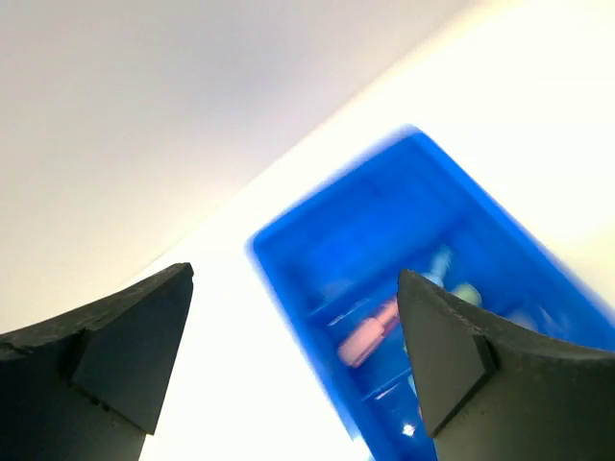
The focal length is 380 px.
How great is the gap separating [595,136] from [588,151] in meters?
0.018

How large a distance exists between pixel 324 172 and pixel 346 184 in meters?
0.113

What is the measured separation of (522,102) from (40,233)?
537 millimetres

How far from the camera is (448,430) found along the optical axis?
93 mm

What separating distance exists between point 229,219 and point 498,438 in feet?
1.437

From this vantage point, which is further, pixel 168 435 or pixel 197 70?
pixel 168 435

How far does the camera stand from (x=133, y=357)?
0.102 meters

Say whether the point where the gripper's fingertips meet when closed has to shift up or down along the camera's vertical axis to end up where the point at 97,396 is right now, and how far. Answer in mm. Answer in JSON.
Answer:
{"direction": "down", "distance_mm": 21}

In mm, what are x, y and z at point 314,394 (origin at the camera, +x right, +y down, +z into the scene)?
(7, 158, 370)

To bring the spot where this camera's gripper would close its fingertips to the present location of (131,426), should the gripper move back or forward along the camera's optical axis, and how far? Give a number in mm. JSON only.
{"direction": "back", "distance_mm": 48}

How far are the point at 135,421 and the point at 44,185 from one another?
1.069 ft

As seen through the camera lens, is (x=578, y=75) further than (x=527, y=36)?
No

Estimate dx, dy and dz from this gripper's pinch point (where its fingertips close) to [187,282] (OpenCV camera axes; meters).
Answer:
(-0.041, 0.002, -0.002)

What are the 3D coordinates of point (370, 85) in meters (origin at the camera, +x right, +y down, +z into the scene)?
(0.079, -0.185, 0.470)

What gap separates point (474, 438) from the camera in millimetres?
80

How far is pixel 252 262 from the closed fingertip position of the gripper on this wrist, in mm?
305

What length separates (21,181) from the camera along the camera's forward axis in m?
0.330

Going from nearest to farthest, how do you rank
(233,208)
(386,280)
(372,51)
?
(386,280), (372,51), (233,208)

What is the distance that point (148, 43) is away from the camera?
11.85 inches

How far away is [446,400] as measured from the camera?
0.095 meters

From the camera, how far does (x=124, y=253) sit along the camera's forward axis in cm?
46.6

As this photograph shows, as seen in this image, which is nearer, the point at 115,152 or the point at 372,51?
the point at 115,152

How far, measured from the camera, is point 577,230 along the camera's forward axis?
0.355m

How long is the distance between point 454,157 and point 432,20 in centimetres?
17.1

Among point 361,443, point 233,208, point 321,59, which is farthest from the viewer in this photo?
point 233,208

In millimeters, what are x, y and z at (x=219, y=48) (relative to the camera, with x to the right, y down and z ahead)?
(-79, -166, 335)

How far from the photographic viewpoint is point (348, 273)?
404 millimetres
